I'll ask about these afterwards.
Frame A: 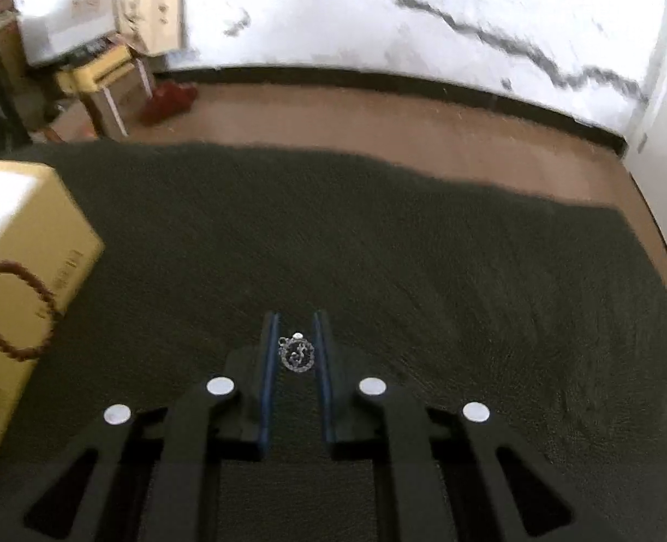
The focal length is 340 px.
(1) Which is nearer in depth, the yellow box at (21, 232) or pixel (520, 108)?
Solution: The yellow box at (21, 232).
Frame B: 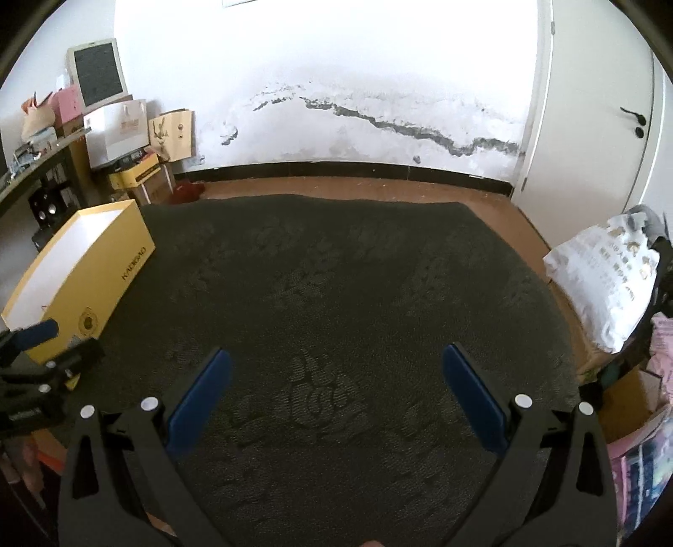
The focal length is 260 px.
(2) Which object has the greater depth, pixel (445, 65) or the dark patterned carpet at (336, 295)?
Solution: Pixel (445, 65).
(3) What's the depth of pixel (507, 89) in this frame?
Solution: 40.6 inches.
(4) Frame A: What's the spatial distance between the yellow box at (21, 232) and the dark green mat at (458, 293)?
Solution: 14.3 inches.
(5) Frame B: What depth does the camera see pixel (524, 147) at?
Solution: 49.3 inches.
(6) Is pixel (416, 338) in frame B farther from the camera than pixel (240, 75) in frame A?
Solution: No.
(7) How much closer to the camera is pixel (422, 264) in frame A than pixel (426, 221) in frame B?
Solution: 6.7 inches.
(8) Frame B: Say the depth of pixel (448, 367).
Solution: 4.0 inches.
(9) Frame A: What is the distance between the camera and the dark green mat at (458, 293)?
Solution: 10.4 inches.
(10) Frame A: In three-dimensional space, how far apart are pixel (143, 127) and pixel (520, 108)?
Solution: 66.9 inches.
